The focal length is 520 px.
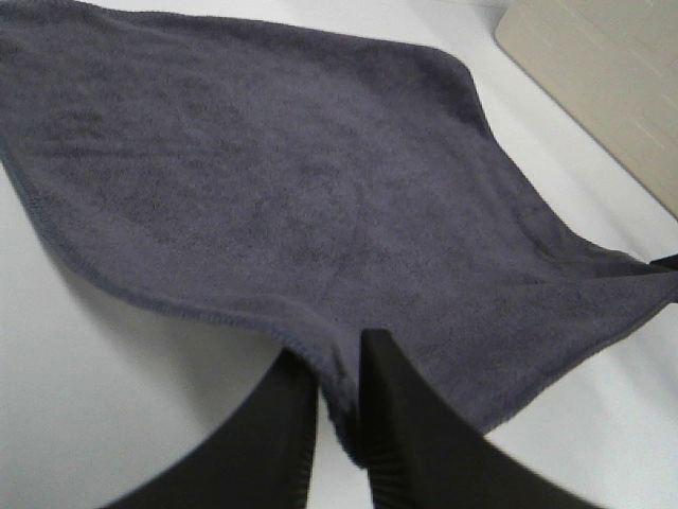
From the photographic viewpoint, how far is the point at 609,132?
0.498 meters

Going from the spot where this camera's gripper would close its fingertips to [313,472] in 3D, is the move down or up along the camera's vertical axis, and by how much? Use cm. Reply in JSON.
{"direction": "down", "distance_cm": 6.2}

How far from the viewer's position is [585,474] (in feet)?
0.851

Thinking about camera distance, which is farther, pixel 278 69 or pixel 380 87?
pixel 380 87

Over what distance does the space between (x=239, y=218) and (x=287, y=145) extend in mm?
71

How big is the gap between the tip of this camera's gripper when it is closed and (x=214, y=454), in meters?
0.052

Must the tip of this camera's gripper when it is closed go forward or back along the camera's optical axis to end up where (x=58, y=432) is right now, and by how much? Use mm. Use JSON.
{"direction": "forward", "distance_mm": 57}

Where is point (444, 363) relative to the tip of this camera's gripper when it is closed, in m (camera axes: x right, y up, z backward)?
(0.052, -0.032, -0.134)

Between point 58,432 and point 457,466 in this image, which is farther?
point 58,432

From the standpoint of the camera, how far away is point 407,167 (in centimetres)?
35.4

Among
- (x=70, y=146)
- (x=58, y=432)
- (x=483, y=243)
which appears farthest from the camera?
(x=483, y=243)

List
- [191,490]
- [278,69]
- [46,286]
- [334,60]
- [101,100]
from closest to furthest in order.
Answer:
[191,490]
[46,286]
[101,100]
[278,69]
[334,60]

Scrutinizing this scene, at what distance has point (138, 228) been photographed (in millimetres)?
239

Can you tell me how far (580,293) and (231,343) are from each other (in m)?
0.209

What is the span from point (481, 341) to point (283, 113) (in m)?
0.183

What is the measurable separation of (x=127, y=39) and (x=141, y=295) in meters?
0.181

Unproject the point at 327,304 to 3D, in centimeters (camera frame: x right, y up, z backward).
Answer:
(-0.4, -3.6, -25.4)

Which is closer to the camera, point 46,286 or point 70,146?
point 46,286

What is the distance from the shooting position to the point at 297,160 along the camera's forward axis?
313mm

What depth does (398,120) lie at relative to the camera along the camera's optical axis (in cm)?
38.6

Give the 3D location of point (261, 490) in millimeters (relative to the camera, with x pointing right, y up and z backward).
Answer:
(-9, -30, -62)

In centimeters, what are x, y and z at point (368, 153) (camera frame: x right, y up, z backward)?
(2.1, 5.2, -34.6)

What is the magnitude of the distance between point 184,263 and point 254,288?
0.034m

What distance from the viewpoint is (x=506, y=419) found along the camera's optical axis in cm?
25.1

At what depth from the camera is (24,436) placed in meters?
0.174

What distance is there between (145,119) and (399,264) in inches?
6.30

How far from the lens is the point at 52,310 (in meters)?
0.202
